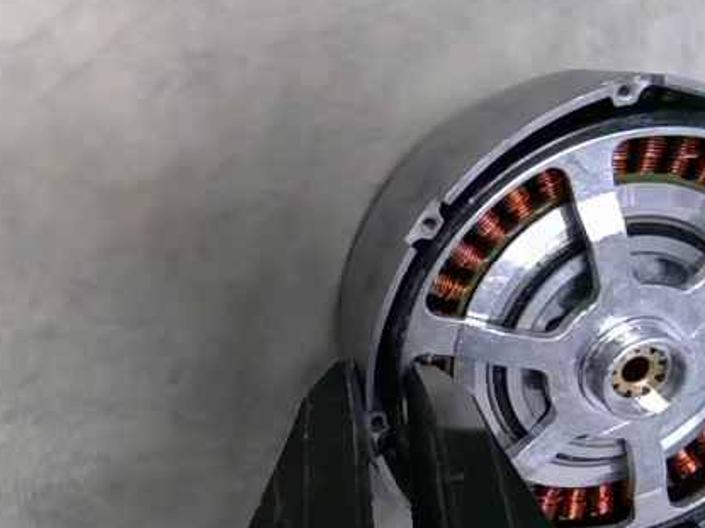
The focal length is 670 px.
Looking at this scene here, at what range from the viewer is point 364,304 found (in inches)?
4.05

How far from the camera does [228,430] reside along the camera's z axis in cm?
10.7

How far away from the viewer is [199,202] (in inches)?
3.88

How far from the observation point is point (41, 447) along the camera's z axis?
94mm

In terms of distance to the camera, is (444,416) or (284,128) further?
(284,128)

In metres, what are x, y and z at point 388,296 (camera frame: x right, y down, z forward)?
(0.005, 0.005, 0.098)

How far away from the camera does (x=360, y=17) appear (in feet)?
0.34

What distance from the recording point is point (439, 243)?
3.87 inches

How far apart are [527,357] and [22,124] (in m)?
0.08

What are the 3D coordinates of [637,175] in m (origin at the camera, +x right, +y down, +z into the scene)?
(0.043, -0.013, 0.105)

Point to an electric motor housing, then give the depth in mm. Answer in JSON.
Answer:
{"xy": [585, 342], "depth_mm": 103}

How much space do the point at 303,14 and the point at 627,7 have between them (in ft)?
0.22

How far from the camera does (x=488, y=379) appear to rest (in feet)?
0.35

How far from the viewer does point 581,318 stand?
0.10m

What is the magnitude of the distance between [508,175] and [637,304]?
1.10 inches

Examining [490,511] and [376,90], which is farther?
[376,90]

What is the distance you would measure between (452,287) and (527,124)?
0.03 m
